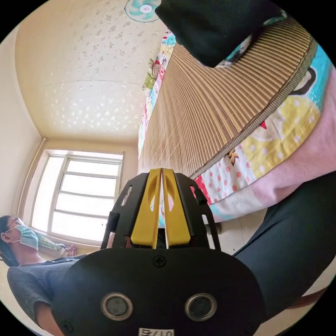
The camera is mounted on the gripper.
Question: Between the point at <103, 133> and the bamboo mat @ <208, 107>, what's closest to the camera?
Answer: the bamboo mat @ <208, 107>

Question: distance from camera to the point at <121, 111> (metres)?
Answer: 1.73 m

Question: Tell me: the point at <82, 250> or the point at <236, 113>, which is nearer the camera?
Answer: the point at <236, 113>

